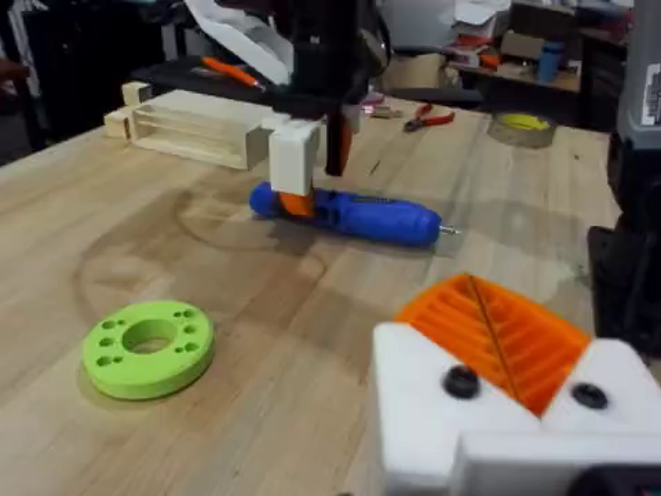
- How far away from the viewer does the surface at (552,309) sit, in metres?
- Maybe 0.446 m.
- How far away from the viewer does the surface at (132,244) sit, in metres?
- Maybe 0.507 m.
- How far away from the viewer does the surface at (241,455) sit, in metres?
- Maybe 0.313 m.
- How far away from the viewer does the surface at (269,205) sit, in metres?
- Maybe 0.544 m.
